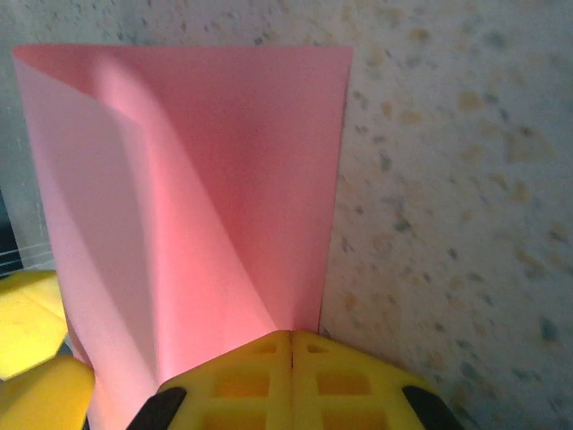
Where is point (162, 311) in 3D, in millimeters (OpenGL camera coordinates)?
(-42, -31, -117)

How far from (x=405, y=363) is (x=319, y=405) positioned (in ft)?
0.073

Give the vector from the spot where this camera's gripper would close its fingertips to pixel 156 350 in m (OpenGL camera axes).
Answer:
(-0.049, -0.013, -0.033)

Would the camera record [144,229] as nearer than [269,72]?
No

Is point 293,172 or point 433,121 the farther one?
point 293,172

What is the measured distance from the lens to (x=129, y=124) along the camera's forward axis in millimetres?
104

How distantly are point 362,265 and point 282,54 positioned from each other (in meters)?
0.047

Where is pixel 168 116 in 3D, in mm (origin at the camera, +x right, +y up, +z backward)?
(-33, 28, -97)

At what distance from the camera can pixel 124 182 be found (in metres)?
0.110

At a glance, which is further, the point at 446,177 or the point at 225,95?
the point at 225,95

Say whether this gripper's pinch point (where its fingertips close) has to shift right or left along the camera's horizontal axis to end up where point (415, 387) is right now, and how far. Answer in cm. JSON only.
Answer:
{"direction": "right", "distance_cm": 2.2}

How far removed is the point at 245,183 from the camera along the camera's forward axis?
0.281ft

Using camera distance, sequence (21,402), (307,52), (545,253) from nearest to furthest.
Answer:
1. (545,253)
2. (307,52)
3. (21,402)

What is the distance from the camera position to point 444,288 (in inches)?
2.40

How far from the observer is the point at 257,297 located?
0.093m

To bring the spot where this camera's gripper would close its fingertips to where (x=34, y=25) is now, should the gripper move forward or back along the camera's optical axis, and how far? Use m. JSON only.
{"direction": "forward", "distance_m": 0.106}

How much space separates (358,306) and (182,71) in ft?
0.241

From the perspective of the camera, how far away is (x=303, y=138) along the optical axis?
0.239ft

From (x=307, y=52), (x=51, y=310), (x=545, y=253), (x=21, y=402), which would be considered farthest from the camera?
(x=51, y=310)

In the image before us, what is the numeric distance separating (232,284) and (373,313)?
0.041 m

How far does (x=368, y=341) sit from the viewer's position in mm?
76

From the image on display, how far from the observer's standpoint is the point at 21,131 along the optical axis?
302 millimetres

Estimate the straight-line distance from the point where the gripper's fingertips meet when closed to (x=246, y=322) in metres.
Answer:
0.015

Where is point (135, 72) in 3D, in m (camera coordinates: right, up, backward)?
(-0.043, 0.041, -0.098)

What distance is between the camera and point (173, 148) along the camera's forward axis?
0.098m

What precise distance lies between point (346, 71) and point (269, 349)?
62mm

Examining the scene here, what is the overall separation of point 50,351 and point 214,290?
120 millimetres
